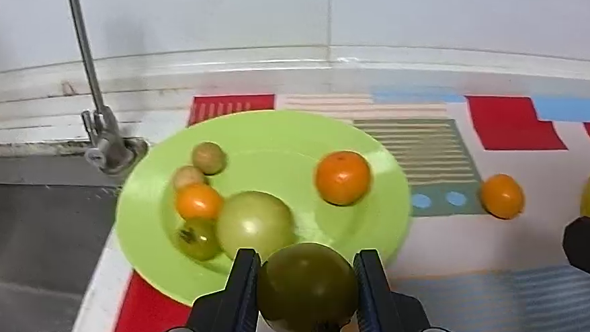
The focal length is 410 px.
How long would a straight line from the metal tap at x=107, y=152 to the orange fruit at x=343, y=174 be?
about 0.221 m
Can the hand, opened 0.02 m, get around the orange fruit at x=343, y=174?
no
